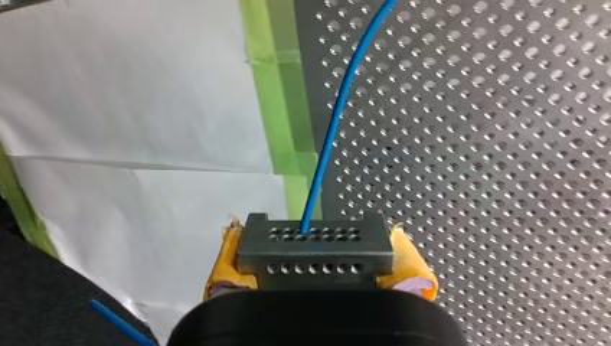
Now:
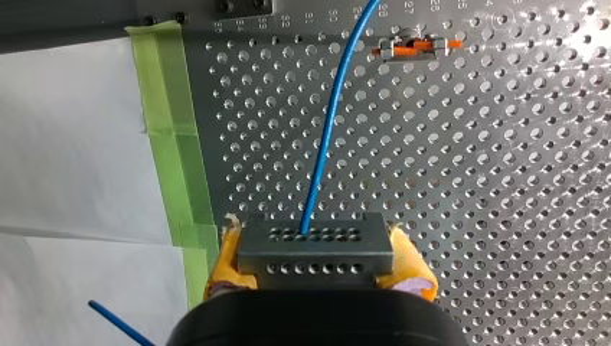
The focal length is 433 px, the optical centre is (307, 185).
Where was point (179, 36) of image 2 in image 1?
out of view
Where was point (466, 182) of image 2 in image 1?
[588, 99]
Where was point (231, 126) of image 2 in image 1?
[335, 50]
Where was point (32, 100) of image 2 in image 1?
[133, 33]
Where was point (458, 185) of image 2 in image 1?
[580, 102]
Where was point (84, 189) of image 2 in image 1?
[187, 121]
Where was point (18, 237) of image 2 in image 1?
[125, 169]
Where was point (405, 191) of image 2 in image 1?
[520, 110]
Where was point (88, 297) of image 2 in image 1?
[193, 224]
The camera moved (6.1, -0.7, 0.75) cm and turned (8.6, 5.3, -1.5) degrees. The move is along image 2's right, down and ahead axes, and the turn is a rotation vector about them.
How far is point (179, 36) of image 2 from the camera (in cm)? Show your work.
Same point in image 1: out of view, so can't triangulate
Depth by eye ≈ 38.3 cm
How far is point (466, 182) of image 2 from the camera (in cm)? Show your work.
Same point in image 1: (588, 99)
Lens distortion: small
With the camera's turn undone = (588, 99) rotated by (-8.6, -5.3, 1.5) degrees = (531, 174)
Disparity in x = 531 − 466 = 65 px
Pixels from centre = 531 − 307 = 224 px
Depth = (focal length × move right − pixels from centre × move ahead) / disparity = (433 × 6.1 − 224 × 0.75) / 65 = (2641.3 − 168) / 65 = 2473.3 / 65 = 38.1 cm
